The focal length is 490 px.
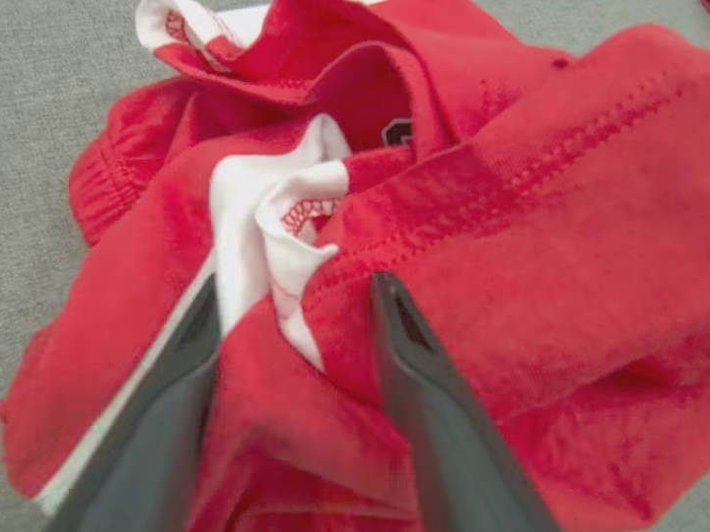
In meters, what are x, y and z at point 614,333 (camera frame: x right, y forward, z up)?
(0.051, 0.102, -0.013)

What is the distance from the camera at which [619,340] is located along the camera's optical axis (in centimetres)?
10.2

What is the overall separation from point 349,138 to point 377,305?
5.4cm

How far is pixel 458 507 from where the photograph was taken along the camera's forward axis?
64 millimetres

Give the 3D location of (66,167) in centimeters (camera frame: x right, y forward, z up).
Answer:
(-9.2, 14.3, 3.2)

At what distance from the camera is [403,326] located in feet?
0.303

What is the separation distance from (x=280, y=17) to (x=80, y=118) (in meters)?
0.079

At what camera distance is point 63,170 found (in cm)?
14.2

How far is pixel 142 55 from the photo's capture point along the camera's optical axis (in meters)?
0.170

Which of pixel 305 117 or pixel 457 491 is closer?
pixel 457 491

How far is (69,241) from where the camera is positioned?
13.5 centimetres

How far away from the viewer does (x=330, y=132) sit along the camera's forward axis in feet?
0.407

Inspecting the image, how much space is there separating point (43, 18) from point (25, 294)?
110 mm

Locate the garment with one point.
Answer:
[545, 266]

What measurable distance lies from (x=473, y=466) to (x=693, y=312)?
63mm

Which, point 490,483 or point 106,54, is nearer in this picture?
point 490,483

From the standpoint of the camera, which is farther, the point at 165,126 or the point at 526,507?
the point at 165,126

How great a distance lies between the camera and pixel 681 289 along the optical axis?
0.335 feet
